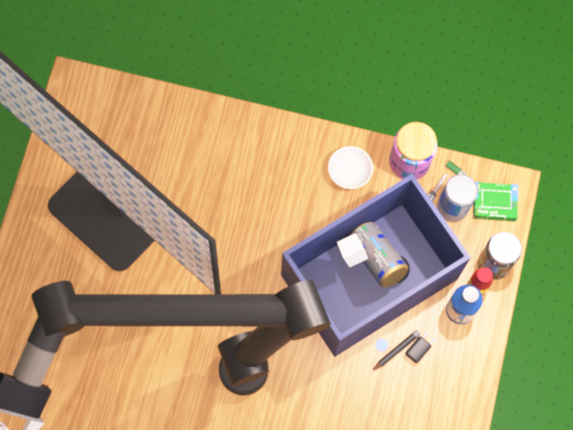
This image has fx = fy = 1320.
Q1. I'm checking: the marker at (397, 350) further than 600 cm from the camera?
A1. no

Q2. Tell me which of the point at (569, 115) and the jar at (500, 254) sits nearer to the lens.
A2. the jar at (500, 254)

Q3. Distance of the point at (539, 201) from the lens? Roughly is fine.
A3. ~347 cm

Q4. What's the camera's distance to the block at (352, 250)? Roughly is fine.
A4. ~255 cm

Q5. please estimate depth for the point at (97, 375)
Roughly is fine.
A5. ~261 cm

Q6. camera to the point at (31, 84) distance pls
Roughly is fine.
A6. ~223 cm

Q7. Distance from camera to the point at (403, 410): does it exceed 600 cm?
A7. no

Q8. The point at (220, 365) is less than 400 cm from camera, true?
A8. yes

